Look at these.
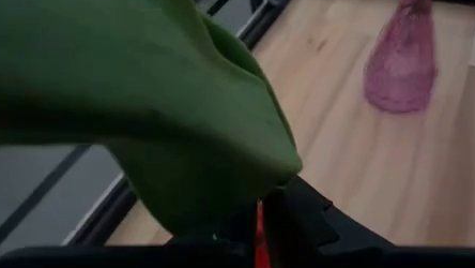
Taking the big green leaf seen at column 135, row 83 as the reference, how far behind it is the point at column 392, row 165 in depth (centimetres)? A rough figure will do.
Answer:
27 cm
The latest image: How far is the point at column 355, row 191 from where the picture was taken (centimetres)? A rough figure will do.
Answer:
32 cm
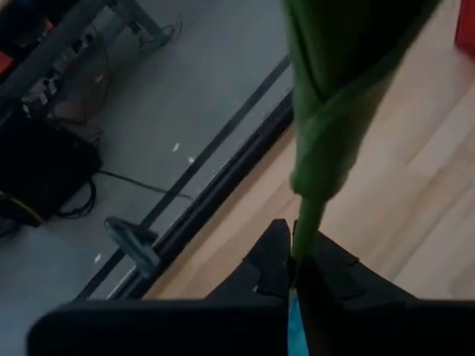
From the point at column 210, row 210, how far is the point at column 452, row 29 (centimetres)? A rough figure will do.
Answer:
31 cm
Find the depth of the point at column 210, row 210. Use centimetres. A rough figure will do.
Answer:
35 cm
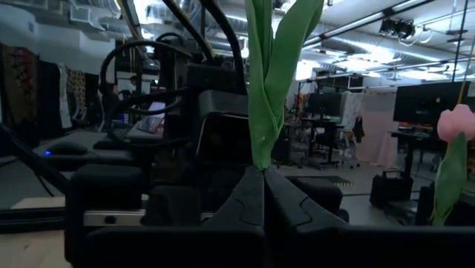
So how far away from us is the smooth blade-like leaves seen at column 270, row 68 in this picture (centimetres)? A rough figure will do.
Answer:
12 cm
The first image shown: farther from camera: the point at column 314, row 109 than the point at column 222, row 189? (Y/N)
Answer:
Y
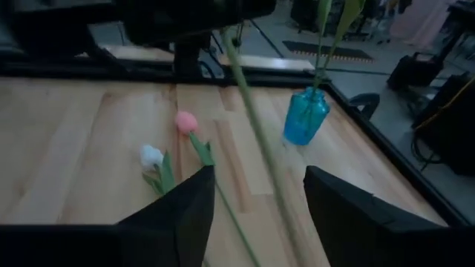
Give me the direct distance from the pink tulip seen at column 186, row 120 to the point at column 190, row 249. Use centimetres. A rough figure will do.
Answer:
35 cm
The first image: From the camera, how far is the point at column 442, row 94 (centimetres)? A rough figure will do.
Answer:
36 cm
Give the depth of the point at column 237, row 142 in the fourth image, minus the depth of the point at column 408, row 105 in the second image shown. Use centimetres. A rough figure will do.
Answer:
13 cm
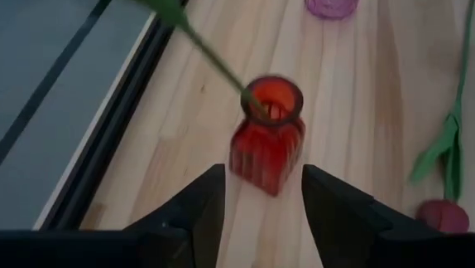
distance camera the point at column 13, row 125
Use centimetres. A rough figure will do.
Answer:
132 cm
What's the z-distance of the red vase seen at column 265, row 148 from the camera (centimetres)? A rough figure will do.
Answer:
19 cm
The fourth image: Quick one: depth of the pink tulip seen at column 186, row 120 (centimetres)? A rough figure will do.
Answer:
41 cm
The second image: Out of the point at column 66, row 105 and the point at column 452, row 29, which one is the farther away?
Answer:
the point at column 66, row 105
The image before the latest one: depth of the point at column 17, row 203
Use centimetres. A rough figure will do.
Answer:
27 cm
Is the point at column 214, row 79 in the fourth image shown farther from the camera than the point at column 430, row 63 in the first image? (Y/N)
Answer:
Y
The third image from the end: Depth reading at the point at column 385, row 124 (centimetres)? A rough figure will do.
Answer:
482 cm
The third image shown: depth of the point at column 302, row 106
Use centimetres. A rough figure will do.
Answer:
520 cm
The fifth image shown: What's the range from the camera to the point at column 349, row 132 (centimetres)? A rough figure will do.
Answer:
27 cm
